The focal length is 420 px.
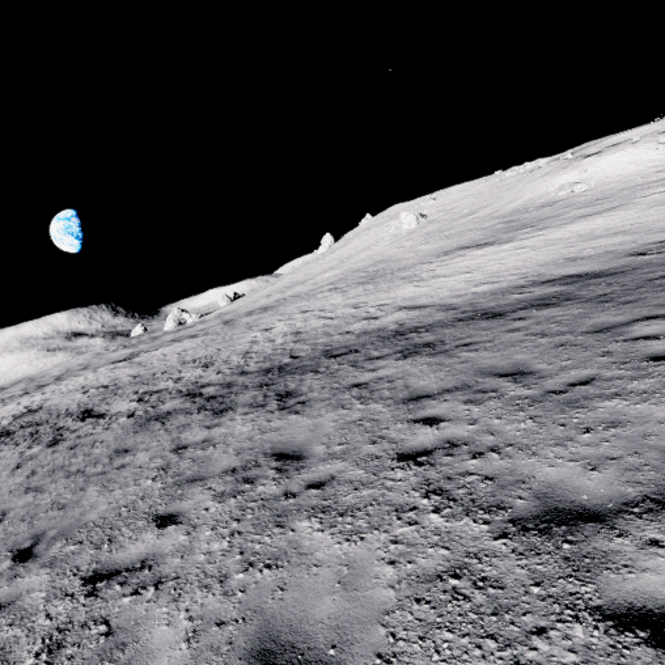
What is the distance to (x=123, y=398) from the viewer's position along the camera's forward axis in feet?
62.9

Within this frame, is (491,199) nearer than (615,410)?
No

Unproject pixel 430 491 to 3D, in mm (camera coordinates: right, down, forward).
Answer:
(1112, 1801, 4654)

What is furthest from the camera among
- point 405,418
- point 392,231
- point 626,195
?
point 392,231

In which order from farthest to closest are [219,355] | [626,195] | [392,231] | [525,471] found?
[392,231] → [626,195] → [219,355] → [525,471]

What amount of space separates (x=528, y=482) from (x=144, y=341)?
70.5m

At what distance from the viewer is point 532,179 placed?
139 ft

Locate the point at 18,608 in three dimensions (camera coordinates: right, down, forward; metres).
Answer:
(-3.69, 3.27, 5.18)

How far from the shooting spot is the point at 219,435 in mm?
9337

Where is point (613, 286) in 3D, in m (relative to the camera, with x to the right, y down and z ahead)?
(7.72, -1.27, 11.03)

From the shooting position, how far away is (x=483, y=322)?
38.4ft

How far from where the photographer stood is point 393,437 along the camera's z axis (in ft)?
20.7

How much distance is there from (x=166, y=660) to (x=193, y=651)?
23cm

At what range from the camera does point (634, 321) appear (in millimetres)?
7837

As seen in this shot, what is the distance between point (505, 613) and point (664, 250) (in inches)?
596

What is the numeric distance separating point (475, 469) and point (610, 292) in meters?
8.38

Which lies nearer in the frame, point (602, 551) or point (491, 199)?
point (602, 551)

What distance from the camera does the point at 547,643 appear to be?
102 inches

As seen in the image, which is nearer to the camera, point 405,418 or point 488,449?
point 488,449

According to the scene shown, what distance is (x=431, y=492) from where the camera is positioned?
4.62 m

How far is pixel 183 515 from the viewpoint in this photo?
241 inches

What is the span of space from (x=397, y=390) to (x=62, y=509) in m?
6.59

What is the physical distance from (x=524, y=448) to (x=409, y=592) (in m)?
2.34
